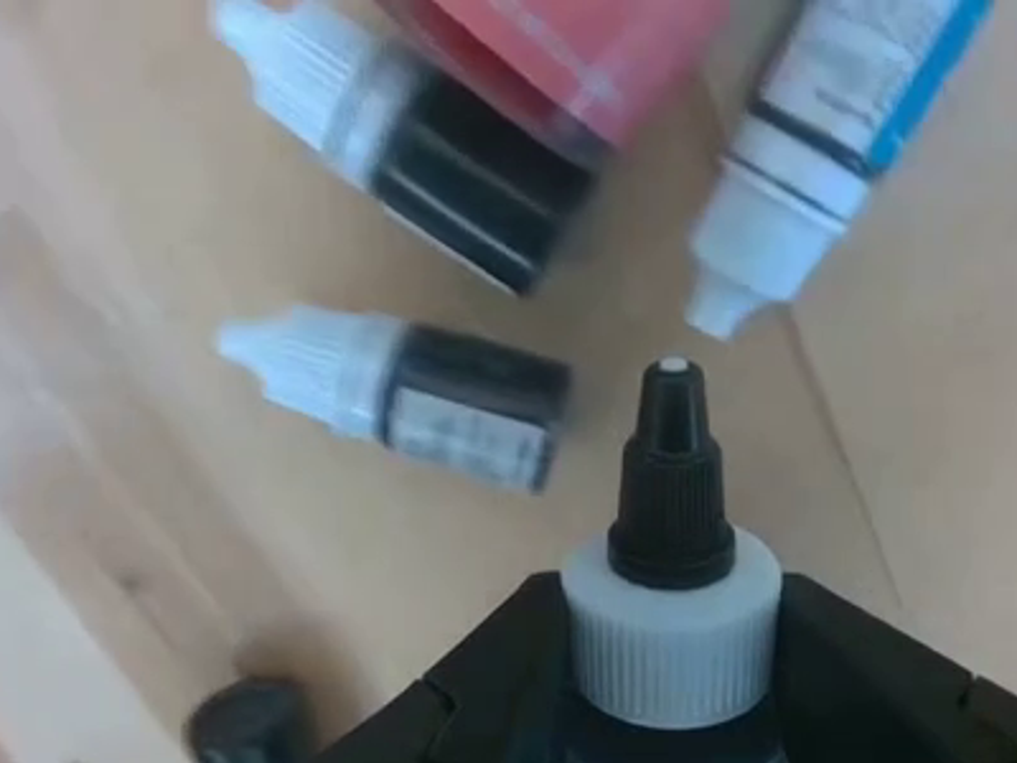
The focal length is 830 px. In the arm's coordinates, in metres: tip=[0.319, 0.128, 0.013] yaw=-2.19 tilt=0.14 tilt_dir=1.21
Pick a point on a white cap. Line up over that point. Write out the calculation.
White cap: pixel (657, 637)
Spot straight below the gripper: (669, 604)
Error right in the image ≈ 0.000 m
Error up in the image ≈ 0.006 m (measured parallel to the ground, though from here the point appears below the landing spot)
Image right, in the arm's axes = (cos(yaw), sin(yaw)) = (cos(-2.19), sin(-2.19)) = (-0.580, -0.814)
Image up, in the arm's axes = (-sin(yaw), cos(yaw)) = (0.814, -0.580)
Move = error right × image right + error up × image up = 0.000 × (-0.580, -0.814) + 0.006 × (0.814, -0.580) = (0.005, -0.003) m
Target = tip + move = (0.319, 0.128) + (0.005, -0.003) = (0.324, 0.125) m
Distance to move = √(0.005² + (-0.003)²) = 0.006 m
Already lined up (within 0.02 m)? 0.006 < 0.02, so yes
